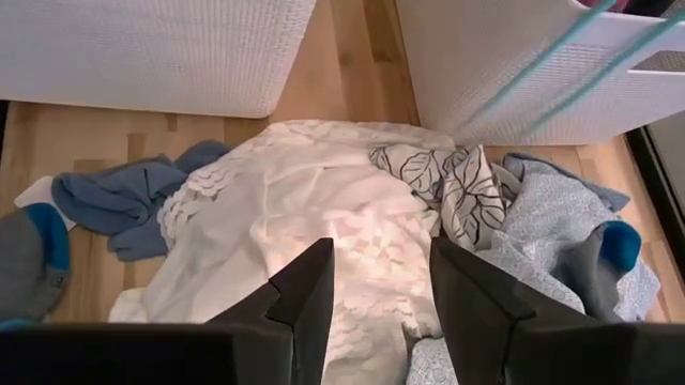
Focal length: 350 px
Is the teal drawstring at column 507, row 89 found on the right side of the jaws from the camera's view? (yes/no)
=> Yes
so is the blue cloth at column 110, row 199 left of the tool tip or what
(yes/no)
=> Yes
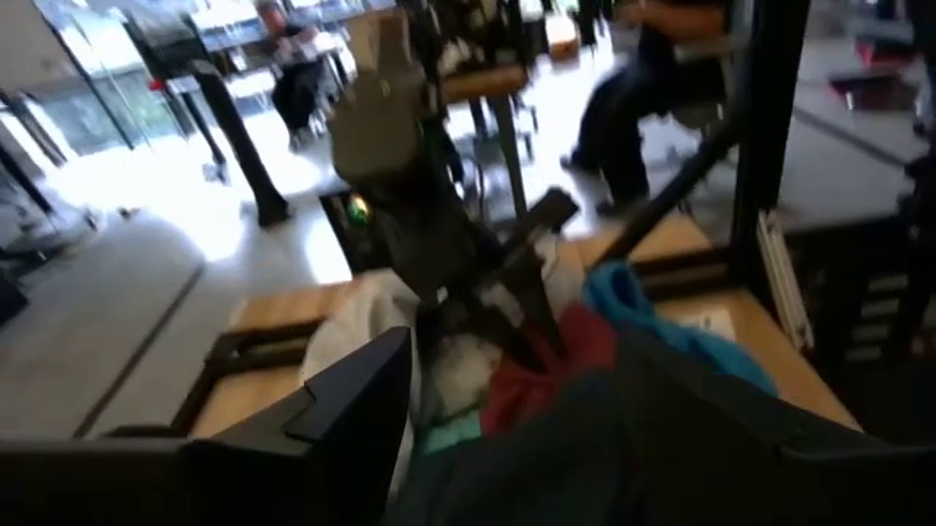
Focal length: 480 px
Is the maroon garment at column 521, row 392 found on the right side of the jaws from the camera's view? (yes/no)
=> Yes
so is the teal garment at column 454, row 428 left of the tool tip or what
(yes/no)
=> Yes
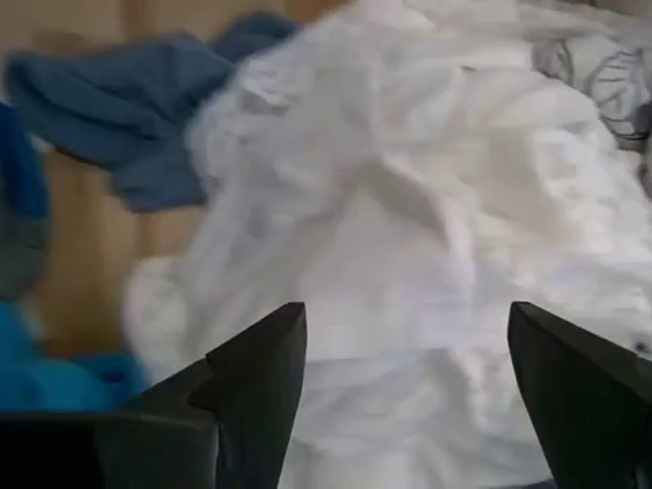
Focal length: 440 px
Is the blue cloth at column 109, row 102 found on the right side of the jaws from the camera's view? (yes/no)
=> No
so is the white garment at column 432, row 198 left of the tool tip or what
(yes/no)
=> No
